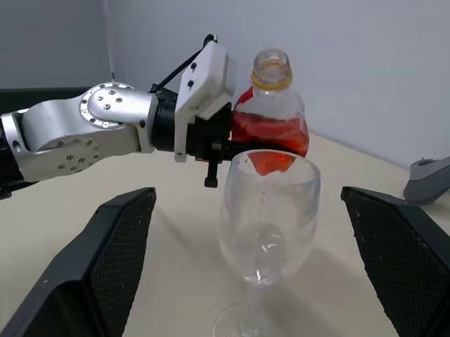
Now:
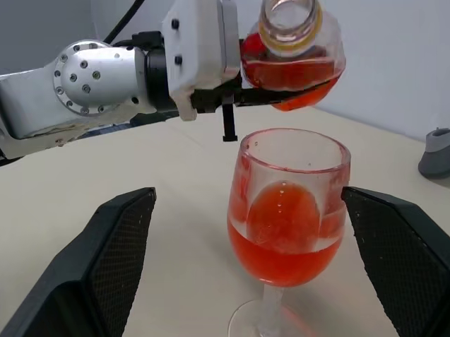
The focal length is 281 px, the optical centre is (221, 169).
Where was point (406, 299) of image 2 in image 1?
on the gripper
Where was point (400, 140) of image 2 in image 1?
[388, 167]
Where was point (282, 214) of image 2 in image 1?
moved
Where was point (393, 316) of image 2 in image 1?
on the gripper
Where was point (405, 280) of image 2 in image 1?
on the gripper
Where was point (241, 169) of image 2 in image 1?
moved
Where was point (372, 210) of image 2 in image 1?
on the gripper
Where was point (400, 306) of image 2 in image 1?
on the gripper
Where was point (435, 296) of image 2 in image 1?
on the gripper
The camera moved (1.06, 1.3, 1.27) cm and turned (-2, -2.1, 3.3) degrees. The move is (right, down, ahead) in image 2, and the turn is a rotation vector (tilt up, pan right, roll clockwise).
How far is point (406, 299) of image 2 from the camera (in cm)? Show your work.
In image 1: it moves with the camera, so can't triangulate
Depth ≈ 6.8 cm
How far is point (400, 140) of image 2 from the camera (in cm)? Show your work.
In image 1: (388, 167)
Lens distortion: small
Without the rotation = (388, 167) rotated by (2, 2.1, -3.3) degrees = (402, 147)
Disparity in y = 147 - 140 = 7 px, too small to triangulate
Depth ≈ 57.7 cm
